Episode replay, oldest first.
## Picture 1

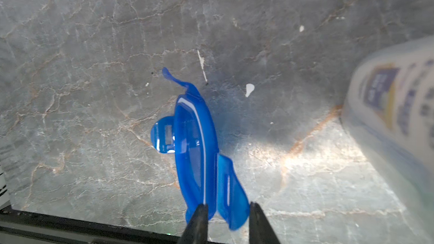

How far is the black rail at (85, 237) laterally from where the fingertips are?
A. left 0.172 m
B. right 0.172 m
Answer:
A
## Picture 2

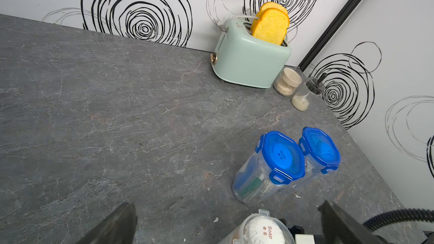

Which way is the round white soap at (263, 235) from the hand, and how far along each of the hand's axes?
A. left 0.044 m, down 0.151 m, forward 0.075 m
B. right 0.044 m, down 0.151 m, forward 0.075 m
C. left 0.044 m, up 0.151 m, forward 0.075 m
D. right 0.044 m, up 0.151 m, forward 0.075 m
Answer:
B
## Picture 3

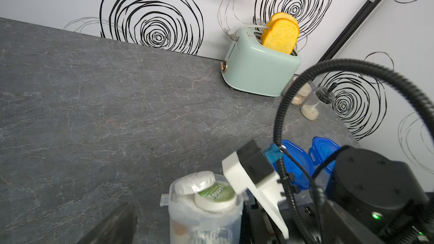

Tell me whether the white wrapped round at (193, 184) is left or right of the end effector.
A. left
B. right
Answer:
A
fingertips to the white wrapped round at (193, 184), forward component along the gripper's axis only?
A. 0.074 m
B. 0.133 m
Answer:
A
